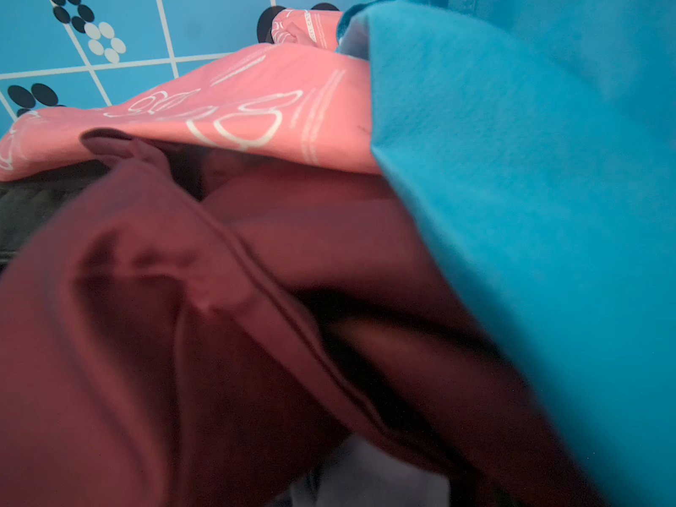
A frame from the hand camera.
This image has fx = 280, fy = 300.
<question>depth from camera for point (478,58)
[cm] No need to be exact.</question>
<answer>6</answer>
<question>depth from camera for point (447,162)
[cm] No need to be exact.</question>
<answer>6</answer>
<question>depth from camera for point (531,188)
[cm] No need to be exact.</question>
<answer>6</answer>
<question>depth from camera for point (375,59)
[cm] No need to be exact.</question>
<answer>7</answer>
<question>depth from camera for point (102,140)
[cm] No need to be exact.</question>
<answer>10</answer>
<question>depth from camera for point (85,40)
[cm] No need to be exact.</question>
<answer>32</answer>
